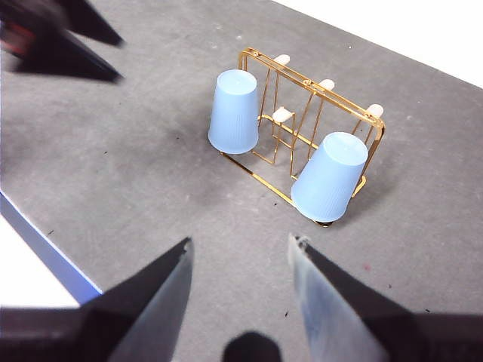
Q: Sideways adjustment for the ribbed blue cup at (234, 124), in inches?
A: left by 0.7 inches
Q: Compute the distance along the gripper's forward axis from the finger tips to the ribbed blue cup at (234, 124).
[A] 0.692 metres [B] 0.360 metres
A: B
